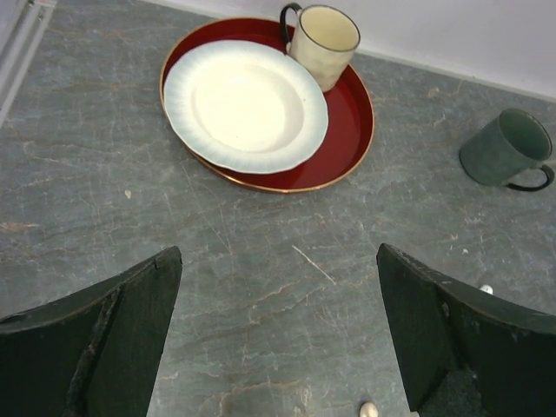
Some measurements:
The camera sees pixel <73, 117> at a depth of 41 centimeters.
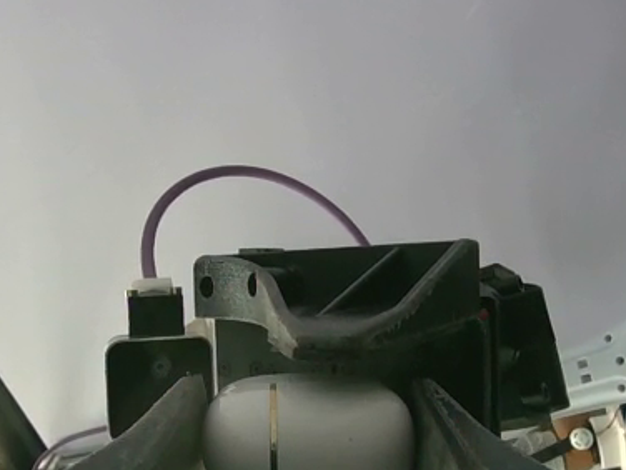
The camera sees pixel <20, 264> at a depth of 80 centimeters.
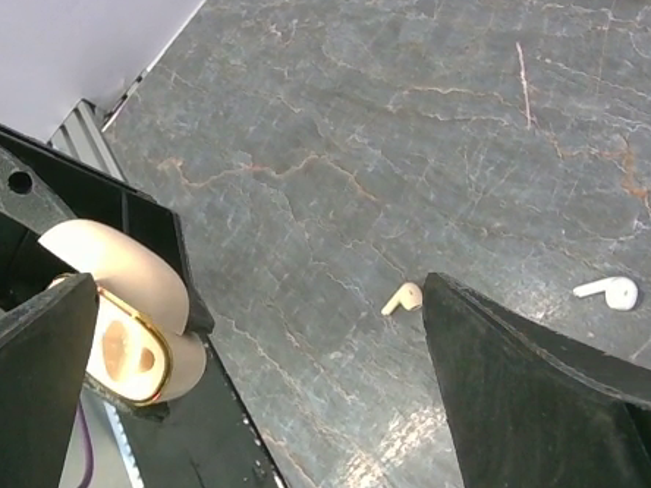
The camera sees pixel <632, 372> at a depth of 9 centimeters.
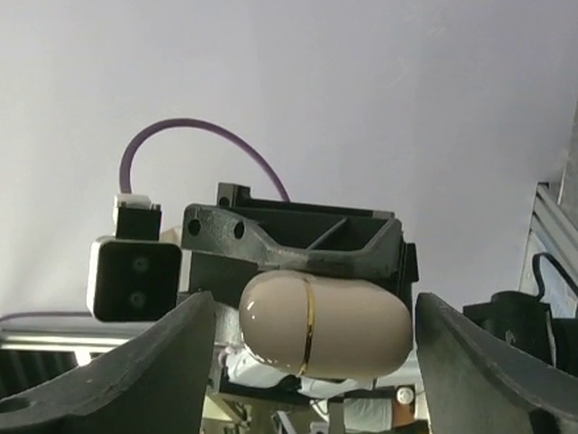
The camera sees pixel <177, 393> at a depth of 10 centimeters.
